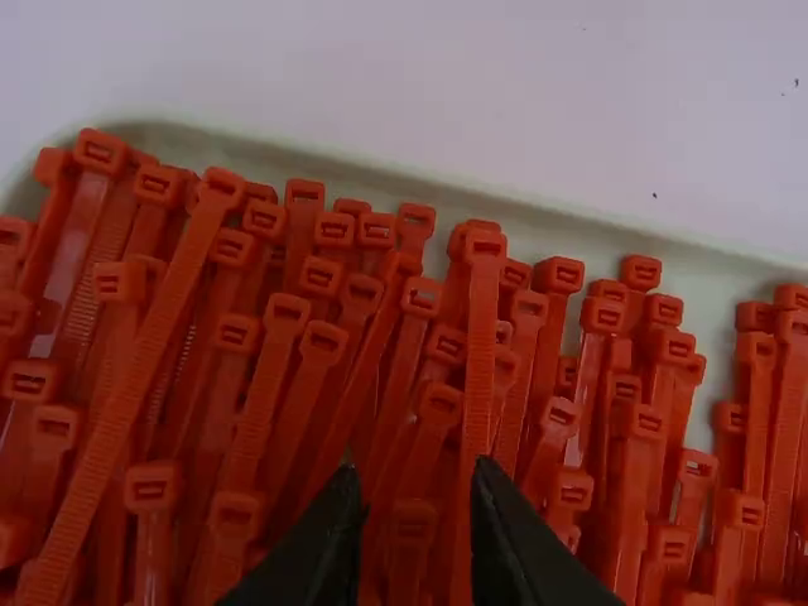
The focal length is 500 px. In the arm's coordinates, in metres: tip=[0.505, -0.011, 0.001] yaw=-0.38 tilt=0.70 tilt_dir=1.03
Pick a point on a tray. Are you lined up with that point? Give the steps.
Tray: at (713, 274)
Going straight down, the gripper lands at: (410, 480)
Offset right in the image: about 0.085 m
Offset up in the image: about 0.052 m
Image right, in the arm's axes = (cos(yaw), sin(yaw)) = (cos(-0.38), sin(-0.38)) = (0.929, -0.371)
Image up, in the arm's axes = (-sin(yaw), cos(yaw)) = (0.371, 0.929)
Move = offset right * image right + offset up * image up = 0.085 * (0.929, -0.371) + 0.052 * (0.371, 0.929) = (0.098, 0.017) m
New position = tip + move = (0.505, -0.011) + (0.098, 0.017) = (0.603, 0.006) m
Distance to move = sqrt(0.098^2 + 0.017^2) = 0.099 m
Lined up (within 0.02 m)? 0.099 >= 0.02, so no
